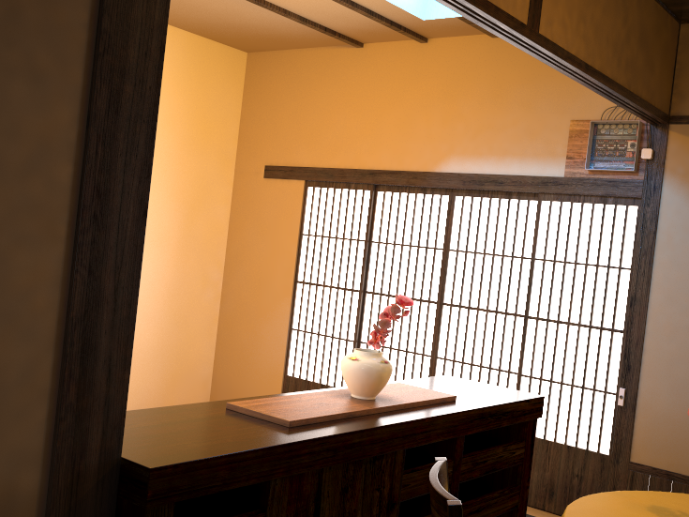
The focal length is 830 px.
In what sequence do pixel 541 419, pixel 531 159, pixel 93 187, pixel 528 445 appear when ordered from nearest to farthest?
1. pixel 93 187
2. pixel 528 445
3. pixel 531 159
4. pixel 541 419

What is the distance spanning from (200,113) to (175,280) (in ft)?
4.49

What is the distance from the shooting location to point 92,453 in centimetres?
188

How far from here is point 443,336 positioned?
316 inches

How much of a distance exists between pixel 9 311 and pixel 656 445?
417 cm

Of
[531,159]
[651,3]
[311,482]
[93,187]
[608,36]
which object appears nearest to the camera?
[93,187]

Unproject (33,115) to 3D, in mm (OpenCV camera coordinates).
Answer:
(-642, -294, 1697)

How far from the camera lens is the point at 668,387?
4.87 meters

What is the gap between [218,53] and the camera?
6.81 m

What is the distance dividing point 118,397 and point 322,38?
4807mm

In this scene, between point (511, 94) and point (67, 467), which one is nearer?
point (67, 467)

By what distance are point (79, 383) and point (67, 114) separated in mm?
589

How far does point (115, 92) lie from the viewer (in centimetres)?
183

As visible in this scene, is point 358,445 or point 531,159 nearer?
point 358,445

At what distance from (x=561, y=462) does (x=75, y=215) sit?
13.7ft

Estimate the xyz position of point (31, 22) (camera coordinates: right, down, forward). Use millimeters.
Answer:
(-638, -481, 1673)

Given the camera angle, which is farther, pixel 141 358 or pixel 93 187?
pixel 141 358

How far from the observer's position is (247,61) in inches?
278

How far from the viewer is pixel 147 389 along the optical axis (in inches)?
258

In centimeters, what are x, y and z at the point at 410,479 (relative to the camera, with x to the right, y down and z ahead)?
(22, 75, 284)

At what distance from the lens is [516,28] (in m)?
3.31

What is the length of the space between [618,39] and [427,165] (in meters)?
1.95

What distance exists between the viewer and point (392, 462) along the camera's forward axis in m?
2.74
